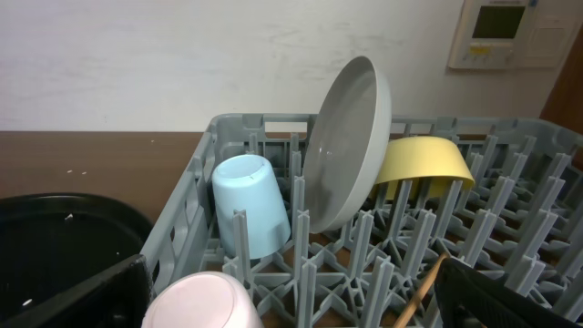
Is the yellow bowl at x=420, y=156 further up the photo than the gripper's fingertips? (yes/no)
Yes

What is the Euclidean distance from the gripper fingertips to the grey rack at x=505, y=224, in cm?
37.5 cm

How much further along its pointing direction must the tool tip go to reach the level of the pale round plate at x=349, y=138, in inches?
9.9 in

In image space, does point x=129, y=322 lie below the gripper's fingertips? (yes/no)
Yes

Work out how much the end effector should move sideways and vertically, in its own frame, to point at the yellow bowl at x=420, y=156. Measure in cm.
12.9 cm right, 4.4 cm down

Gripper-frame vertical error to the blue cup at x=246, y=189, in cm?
6.0 cm down

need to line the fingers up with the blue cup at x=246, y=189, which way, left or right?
Left

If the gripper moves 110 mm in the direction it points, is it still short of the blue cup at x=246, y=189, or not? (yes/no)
Yes

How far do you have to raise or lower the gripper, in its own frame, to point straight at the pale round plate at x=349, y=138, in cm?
4.5 cm down

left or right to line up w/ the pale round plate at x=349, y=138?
Right

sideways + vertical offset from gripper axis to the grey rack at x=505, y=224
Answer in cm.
26.3 cm right, 14.6 cm down

